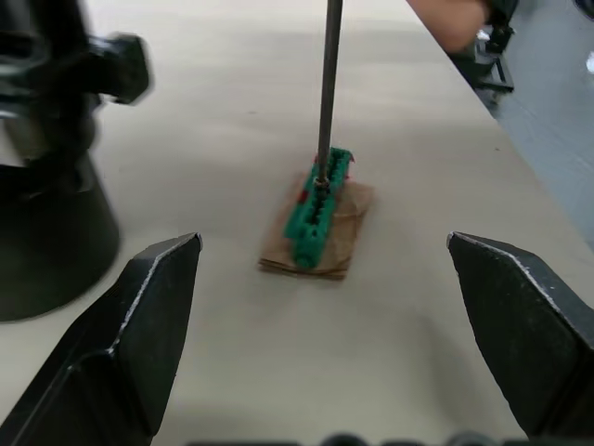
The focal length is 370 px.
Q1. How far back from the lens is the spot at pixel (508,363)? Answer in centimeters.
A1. 7.3 cm.

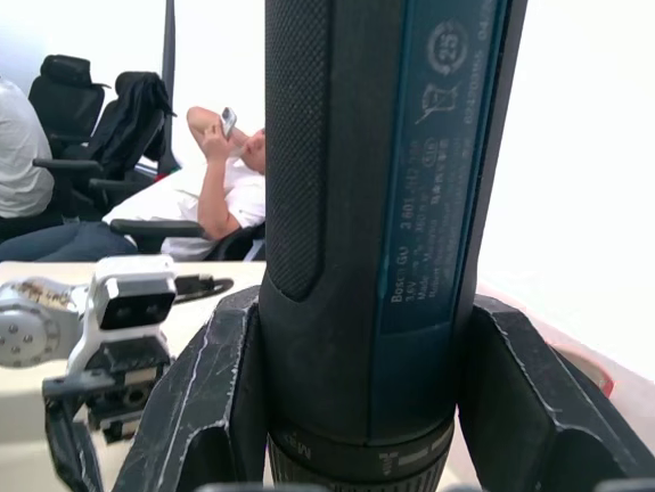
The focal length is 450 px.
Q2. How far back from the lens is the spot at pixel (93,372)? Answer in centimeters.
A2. 28.1 cm.

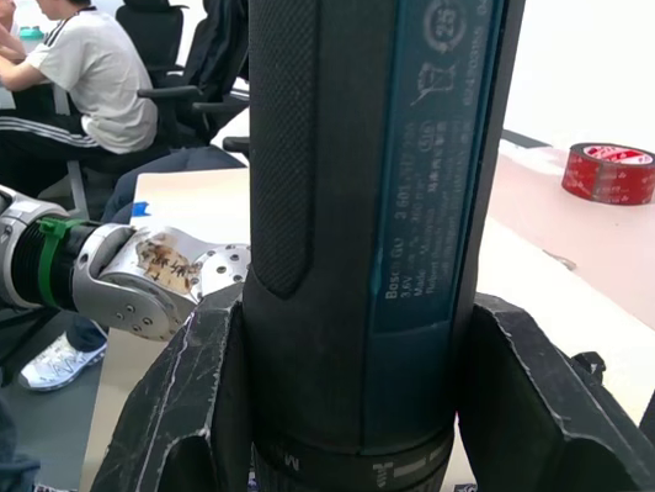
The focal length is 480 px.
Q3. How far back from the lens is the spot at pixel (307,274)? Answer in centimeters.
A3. 6.2 cm.

